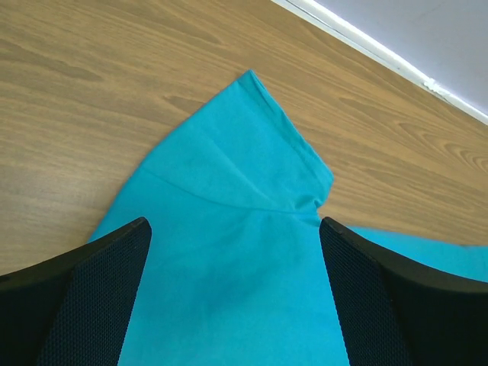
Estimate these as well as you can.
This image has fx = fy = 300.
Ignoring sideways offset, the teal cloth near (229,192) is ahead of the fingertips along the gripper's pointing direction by 4 in.
